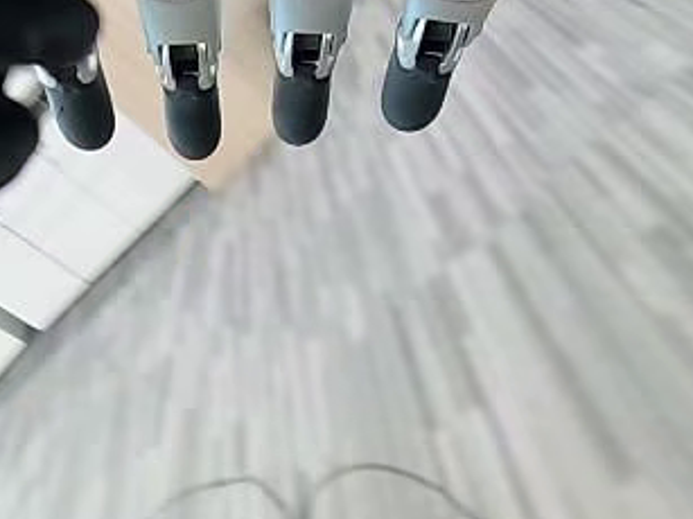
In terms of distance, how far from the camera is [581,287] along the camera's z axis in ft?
3.513

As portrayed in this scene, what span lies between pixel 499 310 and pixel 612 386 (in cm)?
22.7

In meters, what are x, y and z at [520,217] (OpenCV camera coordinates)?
(0.265, -0.064, 1.244)

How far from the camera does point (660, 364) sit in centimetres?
92.1

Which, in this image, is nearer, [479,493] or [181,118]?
[181,118]

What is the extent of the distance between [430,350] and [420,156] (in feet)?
1.818

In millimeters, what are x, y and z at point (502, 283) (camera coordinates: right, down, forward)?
(225, 38, 1165)

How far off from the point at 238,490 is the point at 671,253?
0.722m

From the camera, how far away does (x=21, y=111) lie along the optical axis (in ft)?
0.205

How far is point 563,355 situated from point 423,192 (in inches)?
21.35

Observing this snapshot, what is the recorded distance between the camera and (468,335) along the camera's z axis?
112.9 cm

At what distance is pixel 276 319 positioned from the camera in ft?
4.873

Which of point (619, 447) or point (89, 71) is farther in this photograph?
point (619, 447)

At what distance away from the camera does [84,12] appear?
68 mm

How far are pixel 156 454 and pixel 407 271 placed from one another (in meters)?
0.635

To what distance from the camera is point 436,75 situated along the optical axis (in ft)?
0.561

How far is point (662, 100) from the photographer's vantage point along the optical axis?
1238 millimetres

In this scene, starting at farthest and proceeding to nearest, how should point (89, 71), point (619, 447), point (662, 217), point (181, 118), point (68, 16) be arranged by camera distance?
point (662, 217)
point (619, 447)
point (181, 118)
point (89, 71)
point (68, 16)

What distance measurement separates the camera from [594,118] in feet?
4.304

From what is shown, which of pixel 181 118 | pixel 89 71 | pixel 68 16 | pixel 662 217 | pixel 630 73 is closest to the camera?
pixel 68 16

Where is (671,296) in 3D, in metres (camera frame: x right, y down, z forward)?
(0.378, 0.048, 0.978)

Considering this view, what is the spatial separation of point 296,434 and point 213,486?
193 mm
